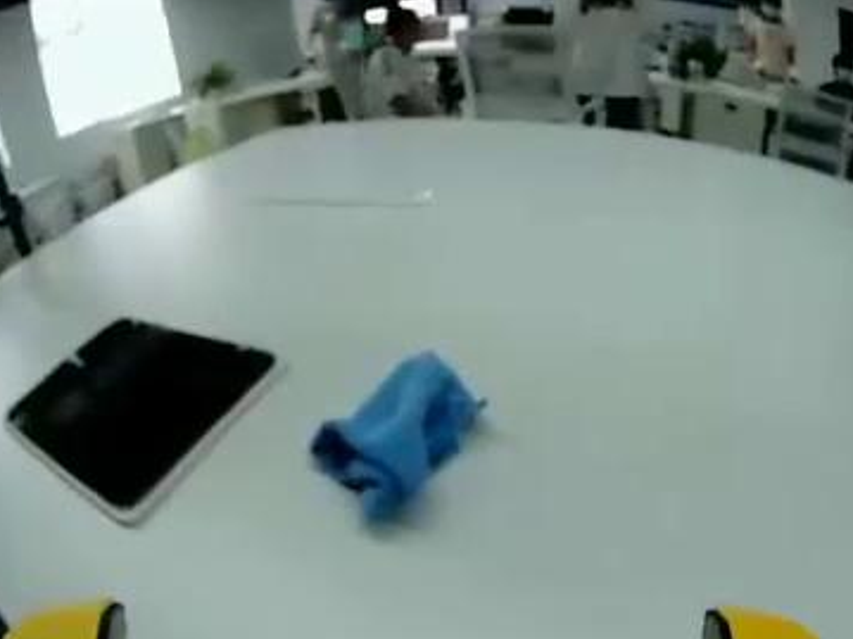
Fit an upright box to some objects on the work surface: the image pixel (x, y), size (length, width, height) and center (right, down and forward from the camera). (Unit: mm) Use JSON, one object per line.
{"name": "blue cloth", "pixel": [419, 416], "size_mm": [93, 63, 32], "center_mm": [-11, 60, 259]}

